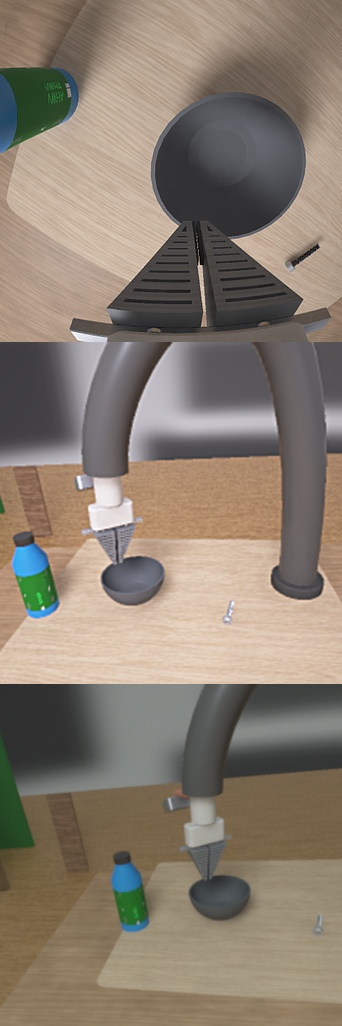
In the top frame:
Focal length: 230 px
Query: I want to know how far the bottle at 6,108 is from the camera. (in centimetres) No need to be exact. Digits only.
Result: 10
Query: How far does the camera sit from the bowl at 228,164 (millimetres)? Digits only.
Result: 200
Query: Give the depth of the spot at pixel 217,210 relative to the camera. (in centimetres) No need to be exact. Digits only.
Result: 20
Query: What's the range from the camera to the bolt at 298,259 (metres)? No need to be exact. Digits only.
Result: 0.24
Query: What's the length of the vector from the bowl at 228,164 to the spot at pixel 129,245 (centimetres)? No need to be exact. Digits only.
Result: 14
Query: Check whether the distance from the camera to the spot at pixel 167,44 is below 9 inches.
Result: yes
